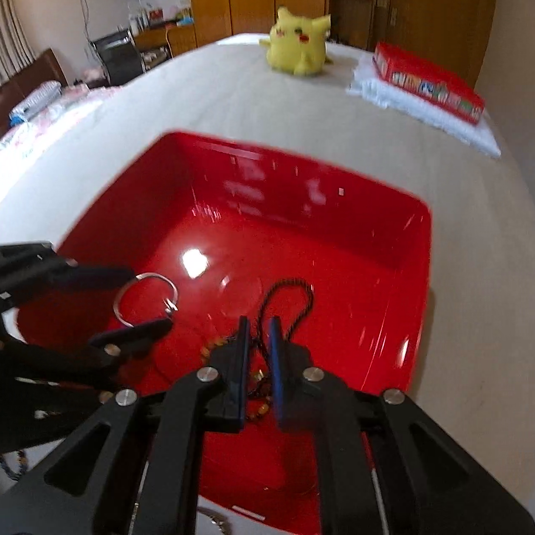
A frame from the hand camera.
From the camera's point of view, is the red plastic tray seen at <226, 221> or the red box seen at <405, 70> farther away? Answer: The red box
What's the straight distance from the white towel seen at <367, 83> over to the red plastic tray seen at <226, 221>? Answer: 42.0 centimetres
